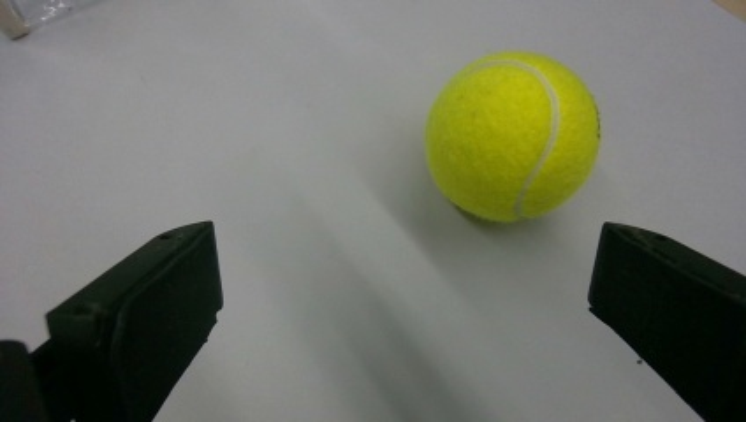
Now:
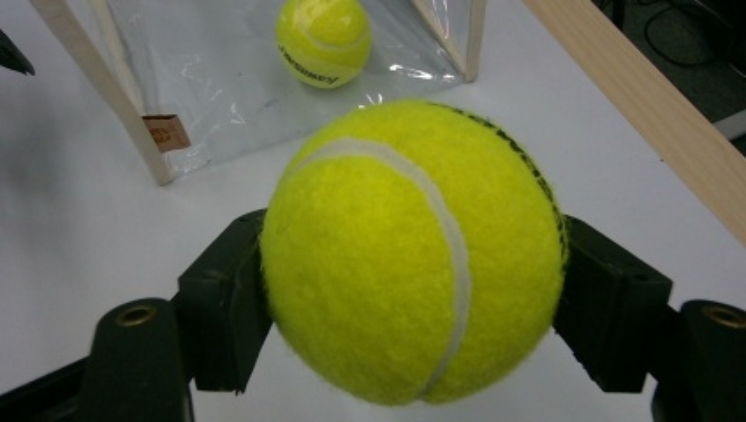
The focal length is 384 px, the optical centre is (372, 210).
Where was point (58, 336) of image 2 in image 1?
out of view
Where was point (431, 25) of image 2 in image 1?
out of view
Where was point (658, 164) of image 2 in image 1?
out of view
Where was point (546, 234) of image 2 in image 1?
moved
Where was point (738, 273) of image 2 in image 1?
[703, 25]
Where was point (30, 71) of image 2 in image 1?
out of view
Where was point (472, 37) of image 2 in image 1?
out of view
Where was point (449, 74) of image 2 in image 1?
out of view
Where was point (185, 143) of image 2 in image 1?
out of view
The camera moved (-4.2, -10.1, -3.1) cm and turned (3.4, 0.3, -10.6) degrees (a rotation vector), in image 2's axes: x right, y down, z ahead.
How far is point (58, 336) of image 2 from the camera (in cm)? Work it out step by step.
Match in image 1: out of view, so can't triangulate
Depth by eye ≈ 20.9 cm
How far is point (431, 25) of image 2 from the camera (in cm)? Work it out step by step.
Match in image 1: out of view, so can't triangulate
Depth by eye ≈ 33.2 cm
